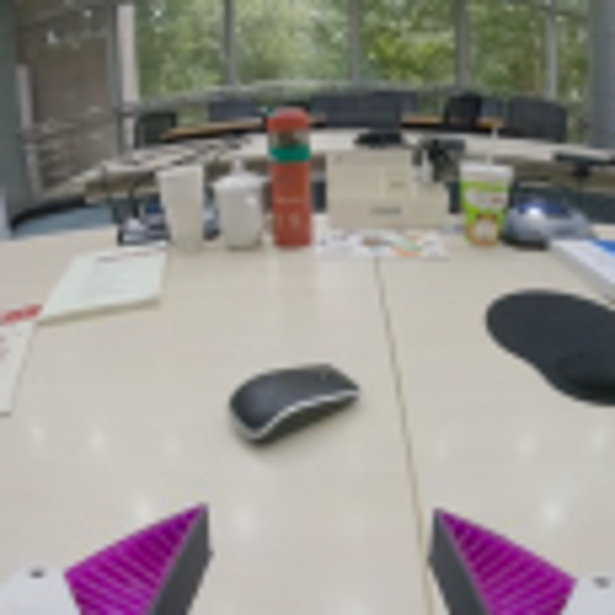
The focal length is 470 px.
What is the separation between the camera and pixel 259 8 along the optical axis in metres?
4.543

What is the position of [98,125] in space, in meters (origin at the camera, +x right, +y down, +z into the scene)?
(-2.514, -2.230, 4.954)

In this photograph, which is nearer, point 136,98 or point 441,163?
point 441,163

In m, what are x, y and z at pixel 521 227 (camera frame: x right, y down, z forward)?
(0.373, -0.146, 0.754)

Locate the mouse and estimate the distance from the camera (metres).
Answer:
[291, 403], 0.360 metres

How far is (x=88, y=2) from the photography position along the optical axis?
13.793 ft

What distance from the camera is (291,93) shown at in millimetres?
5023

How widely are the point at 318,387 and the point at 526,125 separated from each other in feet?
11.122

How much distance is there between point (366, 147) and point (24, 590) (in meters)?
1.940

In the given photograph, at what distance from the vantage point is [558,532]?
0.251 meters

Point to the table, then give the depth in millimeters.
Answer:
(98,467), 330 millimeters

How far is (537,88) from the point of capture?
488.9 cm

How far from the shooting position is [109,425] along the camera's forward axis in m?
0.378

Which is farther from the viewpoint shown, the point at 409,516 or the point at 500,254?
the point at 500,254

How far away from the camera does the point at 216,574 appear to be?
246 mm

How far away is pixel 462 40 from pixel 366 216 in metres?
5.208

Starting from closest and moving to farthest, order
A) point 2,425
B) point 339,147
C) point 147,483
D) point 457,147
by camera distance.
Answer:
point 147,483 → point 2,425 → point 457,147 → point 339,147

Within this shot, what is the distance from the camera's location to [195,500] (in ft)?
0.993

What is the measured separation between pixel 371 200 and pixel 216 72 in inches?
194.21
